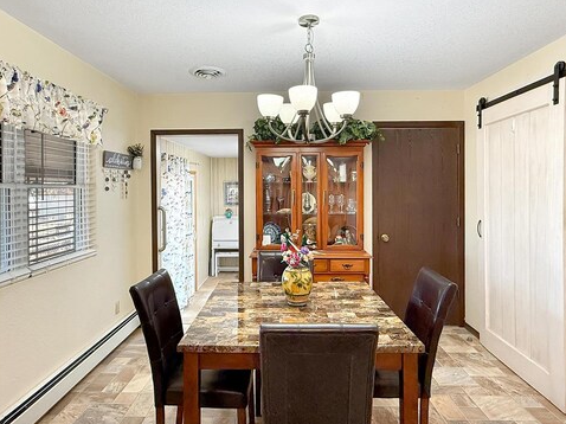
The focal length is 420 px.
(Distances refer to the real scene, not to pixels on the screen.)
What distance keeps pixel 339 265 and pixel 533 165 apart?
1.70 m

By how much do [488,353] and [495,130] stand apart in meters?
1.85

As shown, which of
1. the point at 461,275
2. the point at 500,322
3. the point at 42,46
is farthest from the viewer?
the point at 461,275

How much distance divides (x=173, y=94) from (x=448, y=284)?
3.19 m

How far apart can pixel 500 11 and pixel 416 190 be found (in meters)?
2.08

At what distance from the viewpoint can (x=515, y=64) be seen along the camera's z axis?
315 centimetres

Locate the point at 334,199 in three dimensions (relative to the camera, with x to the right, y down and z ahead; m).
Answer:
(0.48, -0.12, 3.93)

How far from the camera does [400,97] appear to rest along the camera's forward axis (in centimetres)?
407

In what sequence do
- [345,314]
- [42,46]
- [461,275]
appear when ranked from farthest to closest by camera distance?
[461,275], [42,46], [345,314]

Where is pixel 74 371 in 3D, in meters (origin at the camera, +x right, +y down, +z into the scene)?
(-1.44, 1.09, 2.93)

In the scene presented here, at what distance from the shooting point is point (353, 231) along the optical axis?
13.0 feet

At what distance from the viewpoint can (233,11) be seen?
2.19m

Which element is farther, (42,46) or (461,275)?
(461,275)

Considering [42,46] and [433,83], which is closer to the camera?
[42,46]

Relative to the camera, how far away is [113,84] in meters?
3.59

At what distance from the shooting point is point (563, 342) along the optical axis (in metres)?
2.60

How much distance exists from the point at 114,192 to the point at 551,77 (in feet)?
11.2

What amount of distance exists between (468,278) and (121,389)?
3.16 metres

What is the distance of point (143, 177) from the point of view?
4192mm

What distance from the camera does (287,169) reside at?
3.91 meters

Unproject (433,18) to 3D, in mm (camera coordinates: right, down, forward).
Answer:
(838, -1076, 2295)

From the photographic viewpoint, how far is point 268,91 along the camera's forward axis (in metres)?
3.99
